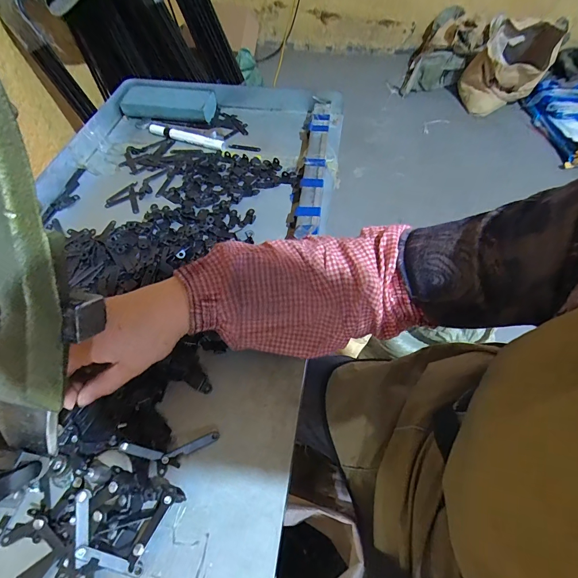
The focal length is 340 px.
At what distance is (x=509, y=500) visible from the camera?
0.218 meters

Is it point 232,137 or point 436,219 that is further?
point 436,219

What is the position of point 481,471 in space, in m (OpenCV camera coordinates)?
(0.142, 0.135, 0.249)

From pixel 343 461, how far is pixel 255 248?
0.386 metres

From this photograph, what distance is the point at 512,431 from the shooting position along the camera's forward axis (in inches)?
8.93

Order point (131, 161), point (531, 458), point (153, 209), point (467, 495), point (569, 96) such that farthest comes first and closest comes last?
point (569, 96) > point (131, 161) > point (153, 209) > point (467, 495) > point (531, 458)

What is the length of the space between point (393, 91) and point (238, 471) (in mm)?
2420

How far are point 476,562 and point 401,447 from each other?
22.2cm

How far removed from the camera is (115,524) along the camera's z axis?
0.882 feet

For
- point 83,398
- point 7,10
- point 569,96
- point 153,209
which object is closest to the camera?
point 83,398

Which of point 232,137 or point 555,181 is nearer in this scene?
point 232,137

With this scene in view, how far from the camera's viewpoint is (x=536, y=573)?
19.1 cm

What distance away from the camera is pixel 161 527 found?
0.283 m

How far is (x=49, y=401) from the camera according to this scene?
0.577ft

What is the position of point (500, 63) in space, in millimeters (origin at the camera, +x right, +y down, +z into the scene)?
(1192, -1270, 1903)

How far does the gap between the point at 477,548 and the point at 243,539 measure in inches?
6.94

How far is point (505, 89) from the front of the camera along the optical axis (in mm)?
1952

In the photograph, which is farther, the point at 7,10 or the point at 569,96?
the point at 569,96

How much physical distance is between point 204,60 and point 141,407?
1671 millimetres

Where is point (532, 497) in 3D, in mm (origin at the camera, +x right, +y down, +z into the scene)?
(147, 126, 204)

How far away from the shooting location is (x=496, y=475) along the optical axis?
23.3 cm

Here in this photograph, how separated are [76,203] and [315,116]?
390 mm

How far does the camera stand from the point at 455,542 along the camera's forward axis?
0.277 metres
